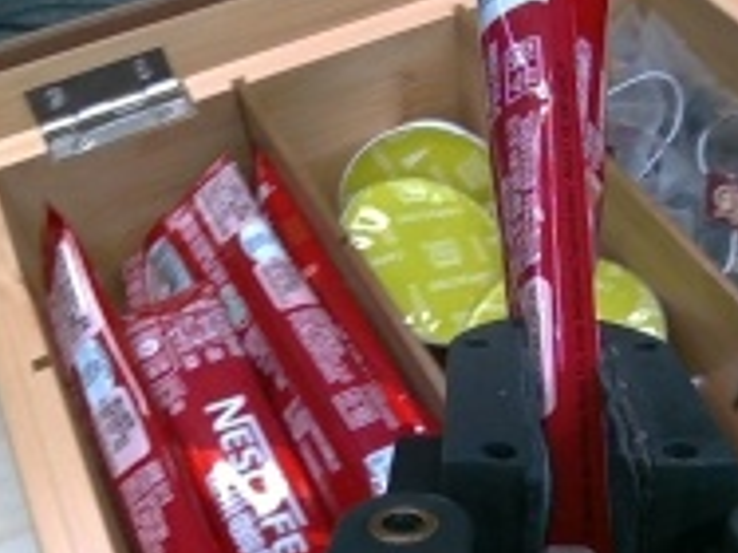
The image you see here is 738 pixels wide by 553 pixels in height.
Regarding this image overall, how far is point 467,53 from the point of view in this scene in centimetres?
27.0

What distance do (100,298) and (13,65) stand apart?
7.9cm

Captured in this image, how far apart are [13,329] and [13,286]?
0.043 ft

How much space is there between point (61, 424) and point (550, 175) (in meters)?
0.121

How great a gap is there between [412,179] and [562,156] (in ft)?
0.517

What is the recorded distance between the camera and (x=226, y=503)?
172mm

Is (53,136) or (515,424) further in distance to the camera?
(53,136)

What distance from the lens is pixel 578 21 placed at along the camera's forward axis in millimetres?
108

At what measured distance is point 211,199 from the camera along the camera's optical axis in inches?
9.07

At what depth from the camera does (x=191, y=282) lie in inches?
8.82

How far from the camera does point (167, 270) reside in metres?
0.236

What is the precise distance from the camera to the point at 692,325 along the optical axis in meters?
0.200

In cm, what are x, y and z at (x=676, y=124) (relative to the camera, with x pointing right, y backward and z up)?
(8.9, -24.3, 4.4)

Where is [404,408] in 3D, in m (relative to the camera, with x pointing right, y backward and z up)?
(0.008, -0.180, -0.028)

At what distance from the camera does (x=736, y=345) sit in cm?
18.7

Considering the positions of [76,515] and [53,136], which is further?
[53,136]

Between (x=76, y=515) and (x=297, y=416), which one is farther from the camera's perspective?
(x=297, y=416)

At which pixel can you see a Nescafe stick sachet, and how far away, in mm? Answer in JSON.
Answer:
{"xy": [542, 175], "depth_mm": 99}
